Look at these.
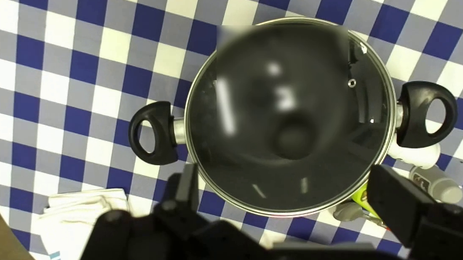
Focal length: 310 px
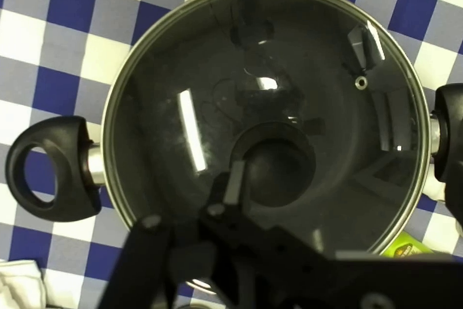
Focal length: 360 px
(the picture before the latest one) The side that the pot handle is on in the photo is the right.
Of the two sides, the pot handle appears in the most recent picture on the left.
